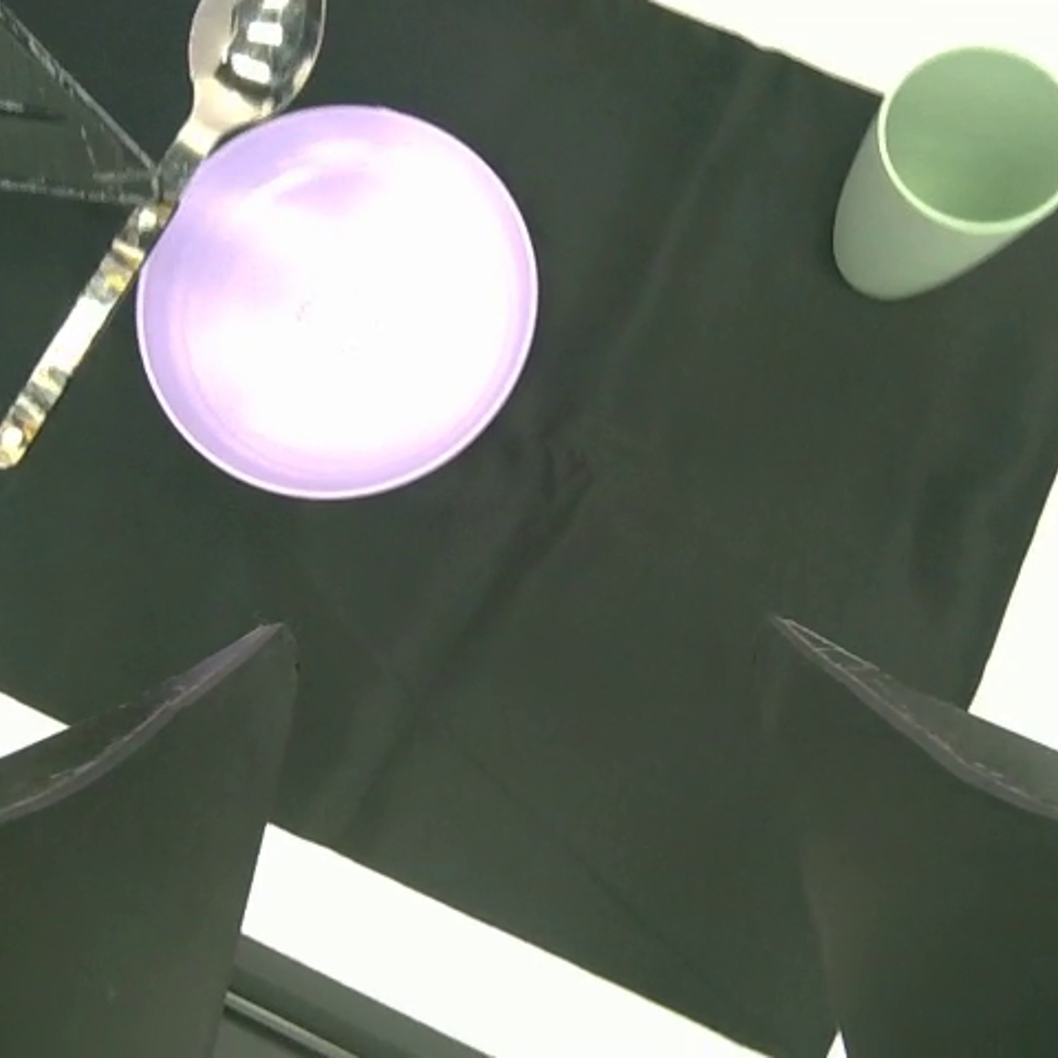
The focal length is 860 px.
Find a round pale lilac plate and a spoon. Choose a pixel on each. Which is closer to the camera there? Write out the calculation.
Round pale lilac plate: pixel (338, 298), depth ≈ 44.2 cm
Spoon: pixel (254, 49), depth ≈ 32.0 cm
Depths: 32.0 < 44.2
Closer: spoon
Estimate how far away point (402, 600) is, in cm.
42.4
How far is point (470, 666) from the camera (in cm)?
41.9
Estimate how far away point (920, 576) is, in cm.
41.0
